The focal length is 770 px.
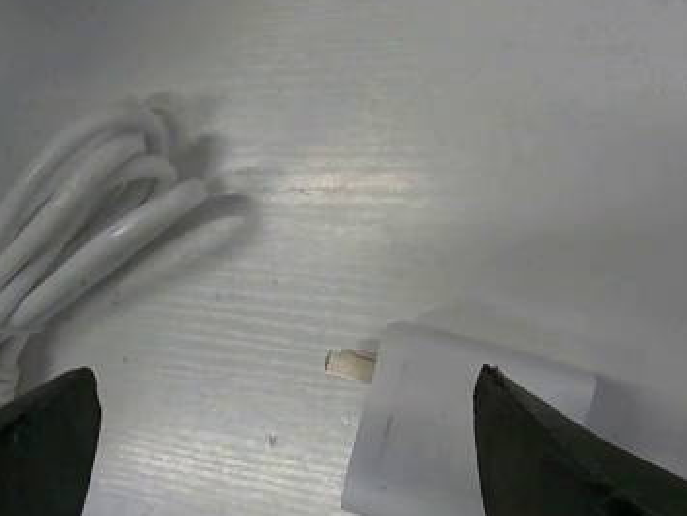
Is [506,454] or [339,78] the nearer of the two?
[506,454]

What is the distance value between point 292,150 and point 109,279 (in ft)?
0.26

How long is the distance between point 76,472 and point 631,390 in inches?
6.00

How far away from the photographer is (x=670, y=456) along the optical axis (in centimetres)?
21.1

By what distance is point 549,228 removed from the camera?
0.735ft

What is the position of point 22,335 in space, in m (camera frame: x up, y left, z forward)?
(-0.027, 0.111, 0.257)

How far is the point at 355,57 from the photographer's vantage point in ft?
0.80

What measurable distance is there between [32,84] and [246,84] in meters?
0.09

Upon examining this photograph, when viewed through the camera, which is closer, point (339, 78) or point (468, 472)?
point (468, 472)

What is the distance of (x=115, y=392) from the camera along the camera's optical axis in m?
0.26

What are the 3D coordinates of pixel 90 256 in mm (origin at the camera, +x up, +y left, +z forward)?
(1, 77, 231)

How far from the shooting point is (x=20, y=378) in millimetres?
273

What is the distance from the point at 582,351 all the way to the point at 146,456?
14.7 cm

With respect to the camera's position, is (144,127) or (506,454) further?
(144,127)

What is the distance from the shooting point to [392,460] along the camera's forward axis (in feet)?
0.66

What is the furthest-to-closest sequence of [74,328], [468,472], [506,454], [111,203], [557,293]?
[74,328], [111,203], [557,293], [468,472], [506,454]

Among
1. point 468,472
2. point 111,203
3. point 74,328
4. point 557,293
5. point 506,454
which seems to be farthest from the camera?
point 74,328

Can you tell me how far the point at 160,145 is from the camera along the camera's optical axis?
24.3 centimetres

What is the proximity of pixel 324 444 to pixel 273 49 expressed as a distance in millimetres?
128

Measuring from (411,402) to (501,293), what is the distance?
0.05m

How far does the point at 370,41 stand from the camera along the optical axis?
24.2 cm

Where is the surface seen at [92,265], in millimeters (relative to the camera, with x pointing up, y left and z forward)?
(-2, 78, 235)

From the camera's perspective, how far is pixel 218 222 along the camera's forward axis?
0.833 ft
